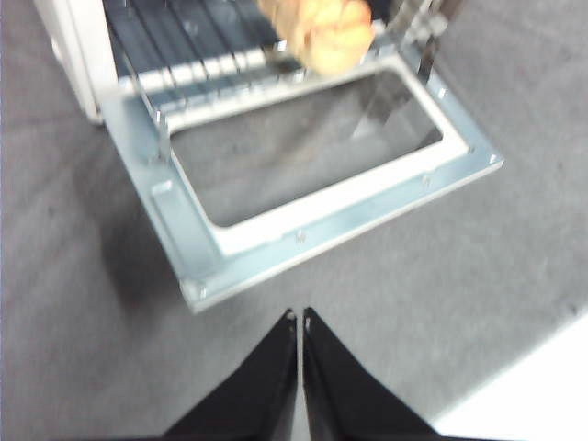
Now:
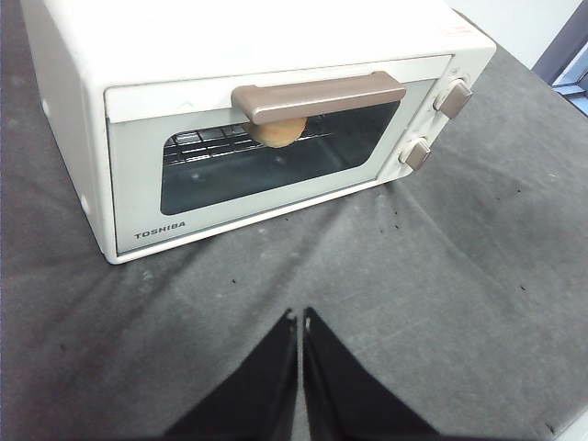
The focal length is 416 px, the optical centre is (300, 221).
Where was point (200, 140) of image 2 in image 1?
out of view
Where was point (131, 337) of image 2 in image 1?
[124, 203]
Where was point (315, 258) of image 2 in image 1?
[327, 128]
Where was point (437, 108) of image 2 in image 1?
out of view
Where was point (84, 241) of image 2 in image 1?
[66, 100]
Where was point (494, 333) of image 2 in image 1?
[522, 213]
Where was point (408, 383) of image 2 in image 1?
[422, 259]
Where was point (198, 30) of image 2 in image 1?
out of view
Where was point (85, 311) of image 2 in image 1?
[73, 175]
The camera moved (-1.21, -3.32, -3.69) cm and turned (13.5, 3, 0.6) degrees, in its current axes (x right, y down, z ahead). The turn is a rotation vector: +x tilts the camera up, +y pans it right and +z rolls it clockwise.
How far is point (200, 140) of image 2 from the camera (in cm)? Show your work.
Match in image 1: out of view, so can't triangulate
Depth by eye: about 42.3 cm
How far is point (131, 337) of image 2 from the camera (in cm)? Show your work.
Match in image 1: (124, 203)
Lens distortion: small
With the camera's turn undone = (124, 203) rotated by (-13.5, -3, -0.6) degrees = (94, 305)
Parallax in x = 94 - 131 = -37 px
Pixels from centre = 94 - 300 = -206 px
Depth = (focal length * move right - pixels from centre * move ahead) / parallax = (416 * (-1.21) - (-206) * (-3.69)) / (-37) = (-503.36 - 760.14) / (-37) = -1263.5 / (-37) = 34.1 cm
